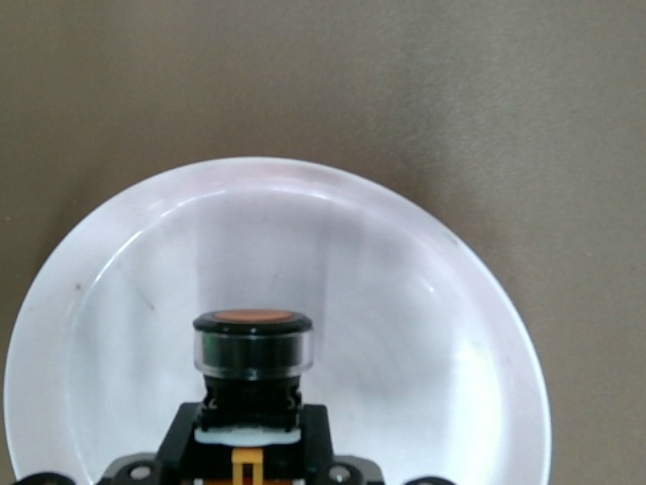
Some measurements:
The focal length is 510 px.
How far into the scene is the orange switch near (x=252, y=360), counting from the camera? [centimeters] A rough figure will do. Leave out the unit.
Answer:
13
How far from the camera would you say pixel (x=613, y=365) is? [centimeters] A rough figure will do. Leave out the unit.
Answer:
17
Is pixel (x=108, y=58) less than 10 centimeters from the camera?
Answer:
no
What's the camera's distance to pixel (x=386, y=235)? [centimeters] A rough figure will do. Leave out the unit.
Answer:
17
Tell me the distance from the viewpoint to pixel (x=101, y=214). [centimeters] A rough figure will do. Leave out the unit.
Answer:
17
i need the depth for pixel (x=366, y=119)
[centimeters] A rough figure will do. Leave out the unit.
Answer:
17
what is distance of pixel (x=61, y=54) to the camera
[centimeters] A rough figure will do. Leave out the unit.
Answer:
17
How far are pixel (x=613, y=365) and the orange switch near (x=252, y=360) from each other? [centimeters] A rough figure will do. Leave out the unit.
Answer:
12
